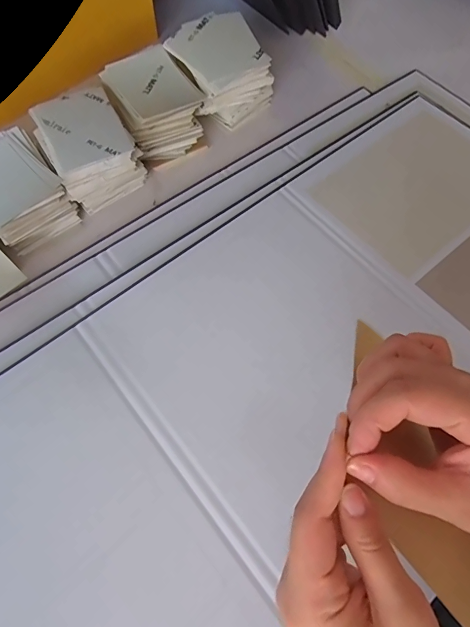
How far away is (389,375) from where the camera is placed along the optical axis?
203mm

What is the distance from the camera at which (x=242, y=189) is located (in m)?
0.48

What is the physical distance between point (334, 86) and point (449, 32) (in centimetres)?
24.2

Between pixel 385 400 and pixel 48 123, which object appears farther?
pixel 48 123

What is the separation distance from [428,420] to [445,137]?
46.8 cm

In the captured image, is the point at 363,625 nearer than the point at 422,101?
Yes

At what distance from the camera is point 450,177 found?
506 millimetres

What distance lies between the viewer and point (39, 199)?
416 mm

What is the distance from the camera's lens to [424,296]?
1.336 ft

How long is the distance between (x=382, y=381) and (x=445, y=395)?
0.03m

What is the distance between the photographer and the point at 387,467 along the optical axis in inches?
7.42

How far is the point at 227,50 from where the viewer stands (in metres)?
0.47

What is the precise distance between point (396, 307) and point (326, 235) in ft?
0.37

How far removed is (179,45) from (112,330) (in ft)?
1.20

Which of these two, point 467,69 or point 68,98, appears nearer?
point 68,98

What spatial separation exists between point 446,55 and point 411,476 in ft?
2.49

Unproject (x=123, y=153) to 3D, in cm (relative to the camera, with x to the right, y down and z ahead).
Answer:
(-12.4, -17.8, 42.8)

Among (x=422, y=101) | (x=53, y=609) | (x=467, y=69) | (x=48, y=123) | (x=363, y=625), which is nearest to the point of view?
(x=363, y=625)

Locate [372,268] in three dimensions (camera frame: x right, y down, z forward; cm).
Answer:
(15.1, -4.9, 42.5)

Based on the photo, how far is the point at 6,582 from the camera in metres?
0.34

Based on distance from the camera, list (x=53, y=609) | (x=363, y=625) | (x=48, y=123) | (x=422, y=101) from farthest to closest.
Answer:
(x=422, y=101)
(x=48, y=123)
(x=53, y=609)
(x=363, y=625)

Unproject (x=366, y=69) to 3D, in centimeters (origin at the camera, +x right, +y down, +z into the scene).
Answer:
(20.4, -37.8, 59.6)

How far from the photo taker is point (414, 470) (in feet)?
0.62
